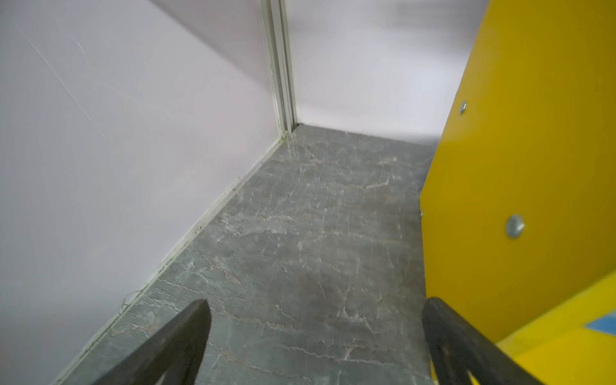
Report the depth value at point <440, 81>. About 36.9 cm.
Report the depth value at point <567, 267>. About 7.4 cm.
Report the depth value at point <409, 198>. About 31.1 cm.
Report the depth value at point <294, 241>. About 27.4 cm.
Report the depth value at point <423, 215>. About 27.5 cm.
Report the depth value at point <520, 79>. About 11.7 cm.
